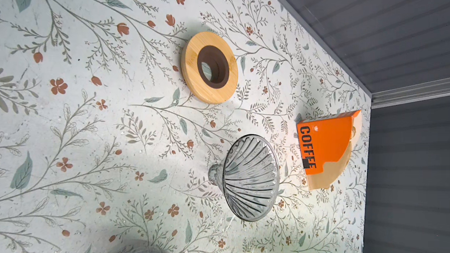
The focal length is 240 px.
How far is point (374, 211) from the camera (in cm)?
79.7
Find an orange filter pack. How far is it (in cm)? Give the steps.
Location: (329, 137)
Edge pixels: (327, 118), (339, 175)
Size in the image = sqrt((339 - 327)^2 + (175 - 118)^2) = 58 px
Actual size ≈ 11.1 cm
Distance = focal length * actual size / size in the image = 240 * 11.1 / 58 = 45.9 cm
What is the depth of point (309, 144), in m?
0.527
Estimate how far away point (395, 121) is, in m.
0.817
